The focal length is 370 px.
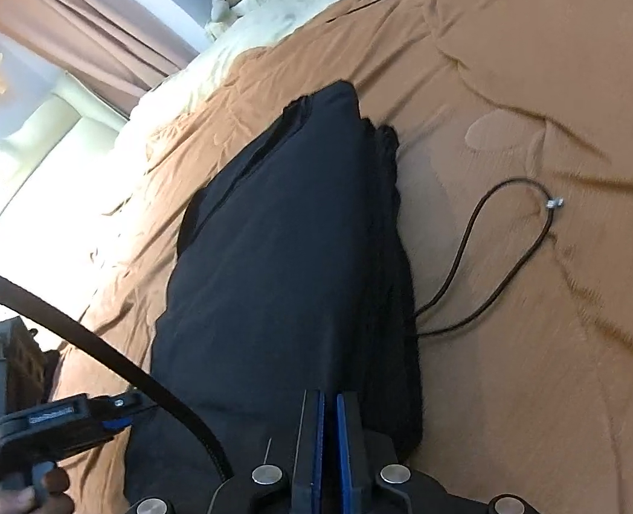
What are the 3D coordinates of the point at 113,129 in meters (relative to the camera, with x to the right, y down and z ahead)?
(-0.913, -0.606, 1.481)

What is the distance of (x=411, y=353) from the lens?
182 millimetres

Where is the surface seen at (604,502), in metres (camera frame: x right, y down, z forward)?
(0.110, 0.089, 0.089)

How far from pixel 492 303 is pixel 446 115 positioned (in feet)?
0.598

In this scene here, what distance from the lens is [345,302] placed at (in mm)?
165

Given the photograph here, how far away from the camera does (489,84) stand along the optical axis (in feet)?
0.887

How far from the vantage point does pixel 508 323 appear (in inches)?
6.45

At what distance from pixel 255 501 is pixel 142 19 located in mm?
1796

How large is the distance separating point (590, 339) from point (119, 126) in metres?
1.844

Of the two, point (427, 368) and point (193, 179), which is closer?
point (427, 368)

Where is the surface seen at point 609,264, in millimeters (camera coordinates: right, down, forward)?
(140, -1, 142)

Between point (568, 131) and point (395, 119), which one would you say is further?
point (395, 119)

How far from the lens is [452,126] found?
27.5 cm

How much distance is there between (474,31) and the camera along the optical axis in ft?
1.103

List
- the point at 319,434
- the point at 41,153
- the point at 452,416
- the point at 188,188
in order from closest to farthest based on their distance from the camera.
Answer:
the point at 319,434 < the point at 452,416 < the point at 188,188 < the point at 41,153

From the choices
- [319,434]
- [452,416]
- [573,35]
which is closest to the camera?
[319,434]

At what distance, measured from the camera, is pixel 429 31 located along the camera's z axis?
391 mm

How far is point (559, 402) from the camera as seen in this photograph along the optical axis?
12.7 centimetres

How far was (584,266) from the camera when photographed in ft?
0.494

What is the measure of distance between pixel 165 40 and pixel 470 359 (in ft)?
5.670

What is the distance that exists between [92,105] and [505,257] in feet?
6.010

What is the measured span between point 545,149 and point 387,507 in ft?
0.742

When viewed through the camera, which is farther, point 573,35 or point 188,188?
point 188,188
